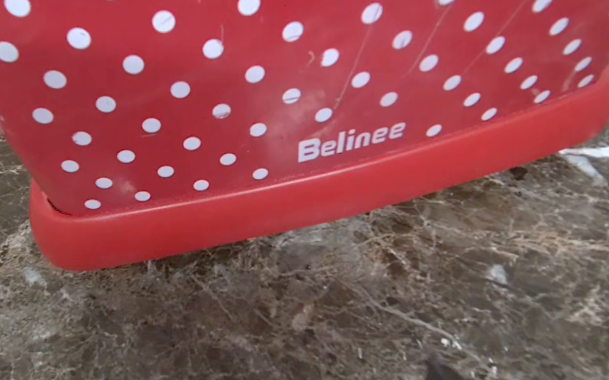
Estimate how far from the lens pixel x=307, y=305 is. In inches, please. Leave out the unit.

7.6

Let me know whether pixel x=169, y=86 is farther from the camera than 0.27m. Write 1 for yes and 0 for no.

0

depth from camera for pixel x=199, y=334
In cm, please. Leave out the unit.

18.3

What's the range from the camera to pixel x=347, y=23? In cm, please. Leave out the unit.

13.1

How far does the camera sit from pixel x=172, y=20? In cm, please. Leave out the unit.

11.0

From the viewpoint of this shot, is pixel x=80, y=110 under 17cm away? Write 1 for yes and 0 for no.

1

